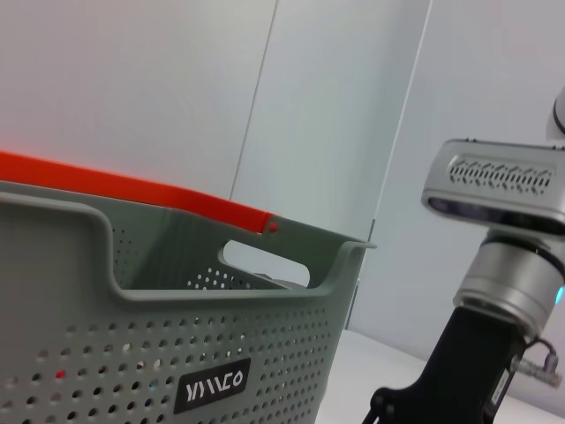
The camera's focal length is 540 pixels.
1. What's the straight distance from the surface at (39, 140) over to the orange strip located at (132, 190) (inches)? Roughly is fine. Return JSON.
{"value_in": 4}
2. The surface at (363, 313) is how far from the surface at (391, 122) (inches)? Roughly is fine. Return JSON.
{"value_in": 13}
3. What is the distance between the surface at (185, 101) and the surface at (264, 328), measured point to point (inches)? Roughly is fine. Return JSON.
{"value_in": 13}
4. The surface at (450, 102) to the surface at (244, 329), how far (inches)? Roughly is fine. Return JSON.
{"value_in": 28}
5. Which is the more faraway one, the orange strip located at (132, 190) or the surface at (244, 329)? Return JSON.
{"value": "orange strip located at (132, 190)"}
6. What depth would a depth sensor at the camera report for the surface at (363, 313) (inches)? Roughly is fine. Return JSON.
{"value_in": 38}
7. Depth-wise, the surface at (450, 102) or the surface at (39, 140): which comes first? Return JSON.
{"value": "surface at (39, 140)"}
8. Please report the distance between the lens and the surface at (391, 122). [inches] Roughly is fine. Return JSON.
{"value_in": 36}
